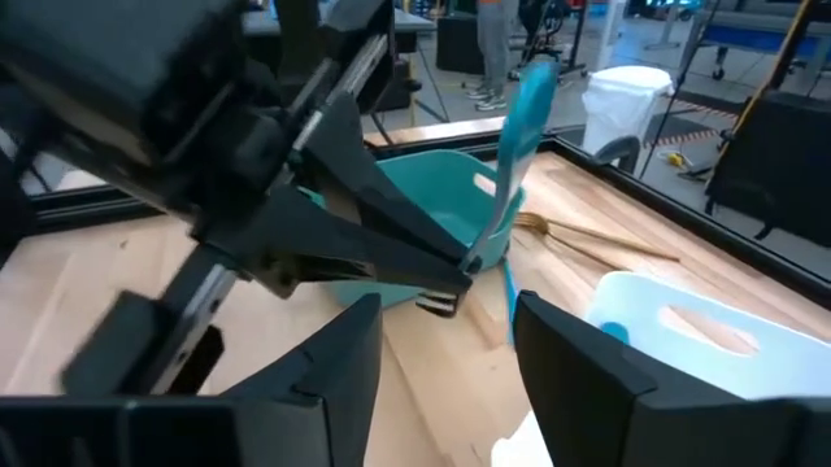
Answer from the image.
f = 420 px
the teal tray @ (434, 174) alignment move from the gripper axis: Right by 1 cm, down by 5 cm.
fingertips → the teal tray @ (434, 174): 39 cm.
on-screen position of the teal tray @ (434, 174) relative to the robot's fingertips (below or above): Above.
